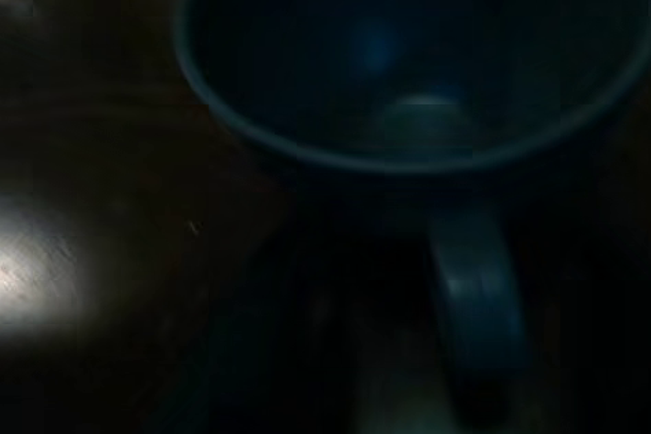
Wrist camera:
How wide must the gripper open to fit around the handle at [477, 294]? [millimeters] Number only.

13

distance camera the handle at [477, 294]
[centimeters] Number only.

8.6

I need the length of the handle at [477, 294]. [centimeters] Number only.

2.6

